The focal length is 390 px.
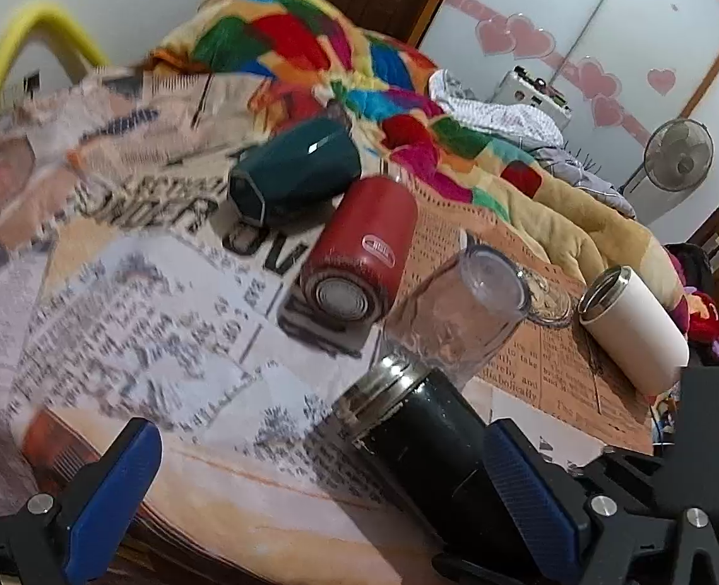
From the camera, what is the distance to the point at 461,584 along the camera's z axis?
0.483 ft

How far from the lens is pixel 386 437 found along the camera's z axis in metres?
0.17

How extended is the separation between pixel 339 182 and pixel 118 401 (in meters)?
0.21

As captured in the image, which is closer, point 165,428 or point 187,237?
point 165,428

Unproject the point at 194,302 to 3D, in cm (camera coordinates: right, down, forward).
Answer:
(-10.2, 0.6, 22.5)

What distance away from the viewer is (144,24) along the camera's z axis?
110.5 centimetres

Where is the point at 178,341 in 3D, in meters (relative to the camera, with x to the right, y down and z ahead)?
(-0.104, 0.028, 0.207)

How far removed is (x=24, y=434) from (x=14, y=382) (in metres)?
0.04

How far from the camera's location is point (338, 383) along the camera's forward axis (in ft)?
0.75

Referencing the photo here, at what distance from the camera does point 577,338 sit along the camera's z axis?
1.176ft

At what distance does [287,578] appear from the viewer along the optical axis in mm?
153

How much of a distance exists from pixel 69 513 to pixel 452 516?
16.0 centimetres

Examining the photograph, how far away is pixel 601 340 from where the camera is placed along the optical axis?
0.35 m

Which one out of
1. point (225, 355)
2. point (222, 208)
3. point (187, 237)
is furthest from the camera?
point (222, 208)

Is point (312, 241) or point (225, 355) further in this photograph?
point (312, 241)

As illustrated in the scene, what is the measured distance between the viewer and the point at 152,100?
1.646ft

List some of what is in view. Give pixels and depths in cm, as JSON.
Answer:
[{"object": "bed", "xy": [119, 310], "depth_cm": 20.3}]

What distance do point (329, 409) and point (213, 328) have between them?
84 millimetres
